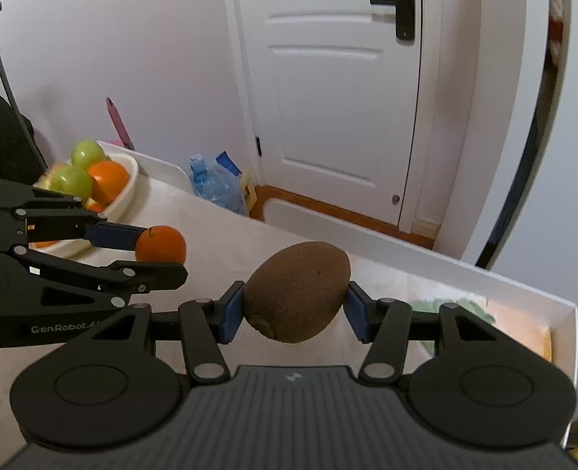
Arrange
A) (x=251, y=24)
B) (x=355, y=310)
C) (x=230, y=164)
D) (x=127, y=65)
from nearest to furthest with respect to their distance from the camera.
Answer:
(x=355, y=310)
(x=127, y=65)
(x=251, y=24)
(x=230, y=164)

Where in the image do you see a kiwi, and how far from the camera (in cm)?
[297,290], 12.1 cm

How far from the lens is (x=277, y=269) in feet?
0.423

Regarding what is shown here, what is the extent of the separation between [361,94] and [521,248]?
0.925 metres

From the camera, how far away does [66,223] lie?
14.2 centimetres

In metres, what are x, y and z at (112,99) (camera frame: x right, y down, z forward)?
(-0.595, -0.443, 0.756)

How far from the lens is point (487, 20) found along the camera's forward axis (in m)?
0.360

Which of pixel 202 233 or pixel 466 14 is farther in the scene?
pixel 466 14

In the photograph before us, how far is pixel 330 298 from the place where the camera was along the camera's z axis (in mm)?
124

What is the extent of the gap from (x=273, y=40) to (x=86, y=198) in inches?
41.59

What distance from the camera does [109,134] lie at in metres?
0.801

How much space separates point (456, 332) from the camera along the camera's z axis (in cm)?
6.9

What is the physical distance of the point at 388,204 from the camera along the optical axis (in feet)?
4.023

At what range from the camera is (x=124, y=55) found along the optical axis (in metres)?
0.714

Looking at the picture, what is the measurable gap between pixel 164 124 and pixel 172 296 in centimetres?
98.2

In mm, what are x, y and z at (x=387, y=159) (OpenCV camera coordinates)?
(394, -298, 1081)

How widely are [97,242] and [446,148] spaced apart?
41.94 inches

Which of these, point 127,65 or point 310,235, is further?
point 127,65
